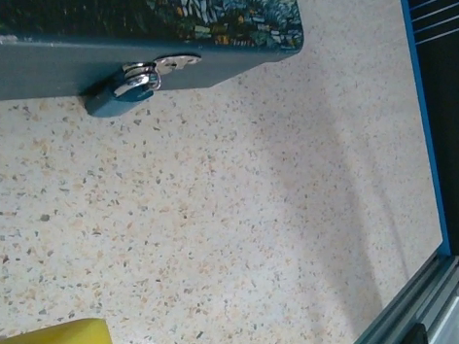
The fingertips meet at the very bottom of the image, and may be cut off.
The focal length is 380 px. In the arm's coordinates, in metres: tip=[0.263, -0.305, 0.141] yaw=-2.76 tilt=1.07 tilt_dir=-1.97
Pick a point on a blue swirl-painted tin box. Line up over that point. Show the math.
Blue swirl-painted tin box: at (54, 31)
Where the gripper would land: (64, 310)
Gap right in the image: about -0.042 m
Gap up in the image: about 0.086 m
Image right, in the arm's axes = (cos(yaw), sin(yaw)) = (cos(-2.76), sin(-2.76)) = (-0.928, -0.372)
Image up, in the arm's axes = (-sin(yaw), cos(yaw)) = (0.372, -0.928)
Move = gap right * image right + gap up * image up = -0.042 * (-0.928, -0.372) + 0.086 * (0.372, -0.928) = (0.071, -0.064) m
Goal = tip + move = (0.263, -0.305) + (0.071, -0.064) = (0.334, -0.369) m
Distance to move = sqrt(0.071^2 + (-0.064)^2) = 0.096 m
Already lined up (within 0.02 m)? 0.096 >= 0.02, so no
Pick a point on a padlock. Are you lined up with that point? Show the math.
Padlock: at (135, 83)
Where the gripper would land: (64, 310)
Gap right in the image: about 0.002 m
Gap up in the image: about 0.098 m
Image right, in the arm's axes = (cos(yaw), sin(yaw)) = (cos(-2.76), sin(-2.76)) = (-0.928, -0.372)
Image up, in the arm's axes = (-sin(yaw), cos(yaw)) = (0.372, -0.928)
Move = gap right * image right + gap up * image up = 0.002 * (-0.928, -0.372) + 0.098 * (0.372, -0.928) = (0.035, -0.092) m
Goal = tip + move = (0.263, -0.305) + (0.035, -0.092) = (0.298, -0.397) m
Distance to move = sqrt(0.035^2 + (-0.092)^2) = 0.098 m
Lined up (within 0.02 m)? 0.098 >= 0.02, so no
